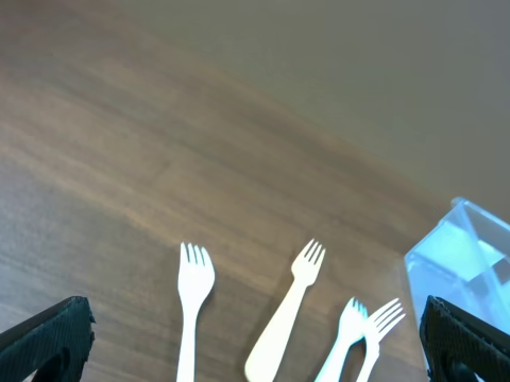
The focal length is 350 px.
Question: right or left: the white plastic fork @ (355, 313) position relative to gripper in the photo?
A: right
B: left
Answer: A

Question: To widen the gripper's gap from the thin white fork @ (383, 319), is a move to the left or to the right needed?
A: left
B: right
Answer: A

